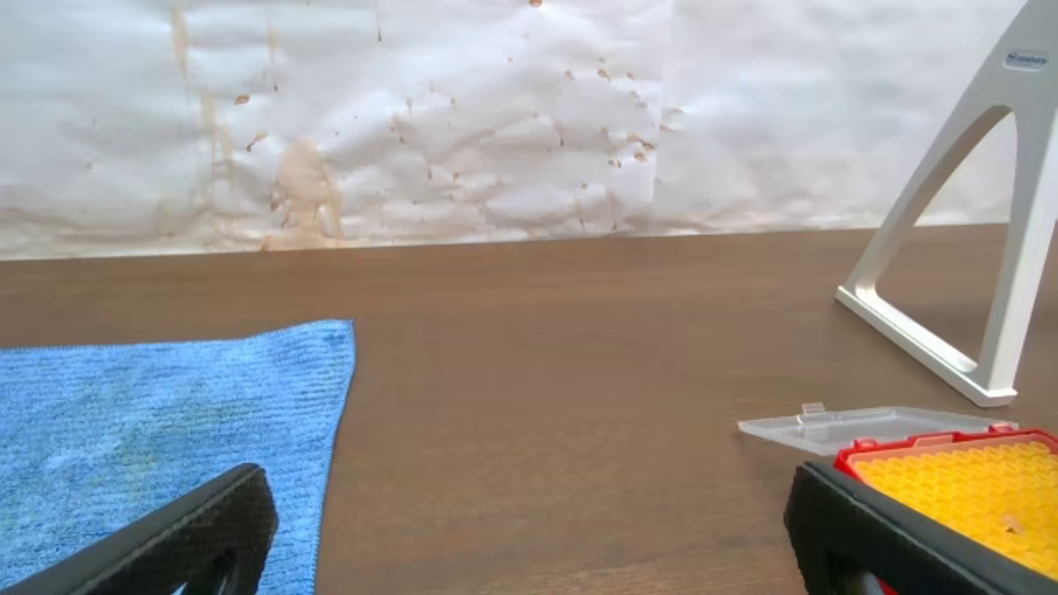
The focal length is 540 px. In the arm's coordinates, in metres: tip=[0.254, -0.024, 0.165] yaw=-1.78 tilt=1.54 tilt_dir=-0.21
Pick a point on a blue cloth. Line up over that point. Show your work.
Blue cloth: pixel (134, 418)
Going straight down, the gripper lands: below the picture
Gap right in the picture: about -0.259 m
Gap up in the picture: about 0.185 m
Picture right, in the arm's axes = (cos(yaw), sin(yaw)) = (cos(-1.78), sin(-1.78)) = (-0.208, -0.978)
Picture up, in the arm's axes = (-sin(yaw), cos(yaw)) = (0.978, -0.208)
Move = gap right * picture right + gap up * picture up = -0.259 * (-0.208, -0.978) + 0.185 * (0.978, -0.208) = (0.235, 0.215) m
Goal = tip + move = (0.254, -0.024) + (0.235, 0.215) = (0.489, 0.191) m
Distance to move = sqrt(0.235^2 + 0.215^2) = 0.319 m
Already lined up (within 0.02 m)? 0.319 >= 0.02, so no
